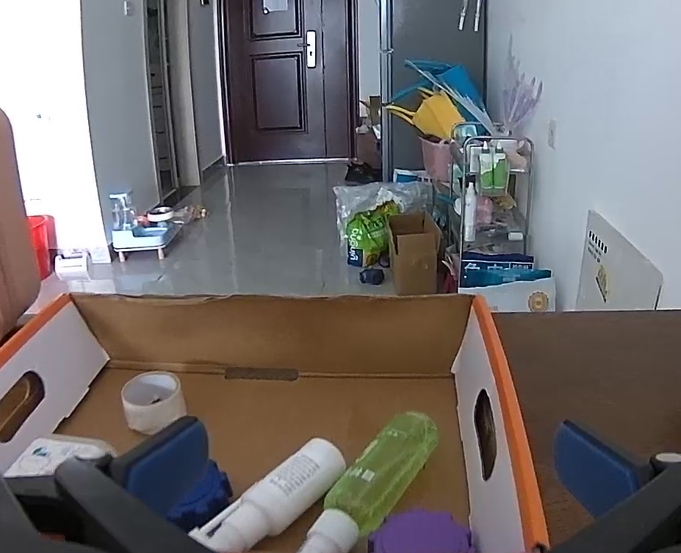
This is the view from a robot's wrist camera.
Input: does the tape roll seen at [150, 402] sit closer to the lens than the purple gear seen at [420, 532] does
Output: No
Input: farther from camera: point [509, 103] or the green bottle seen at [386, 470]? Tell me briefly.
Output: It would be point [509, 103].
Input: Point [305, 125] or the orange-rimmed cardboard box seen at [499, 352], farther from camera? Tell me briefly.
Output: Point [305, 125] is farther.
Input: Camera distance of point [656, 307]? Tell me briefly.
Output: Looks like 0.940 m.
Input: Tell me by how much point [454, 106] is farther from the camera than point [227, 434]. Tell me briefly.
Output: 2.000 m more distance.
